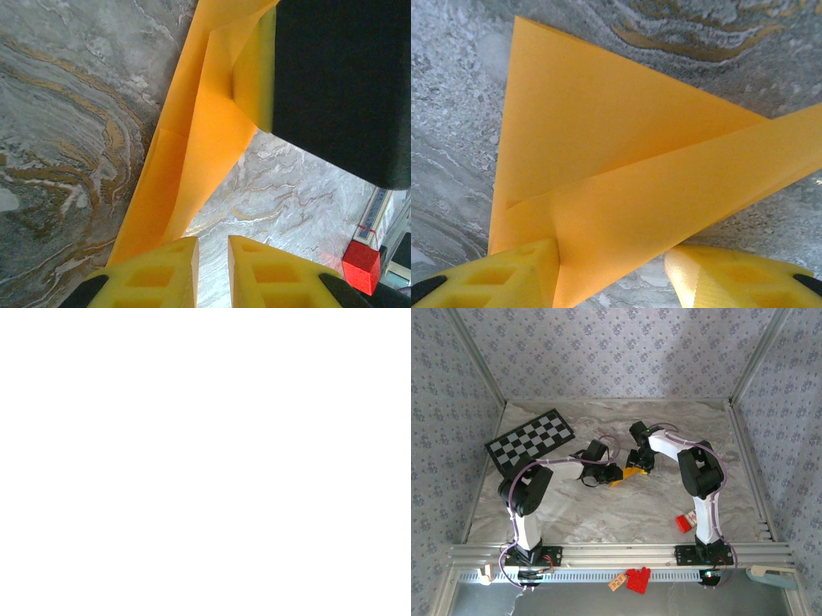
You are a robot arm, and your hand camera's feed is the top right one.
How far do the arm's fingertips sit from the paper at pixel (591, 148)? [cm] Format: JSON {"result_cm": 4.3}
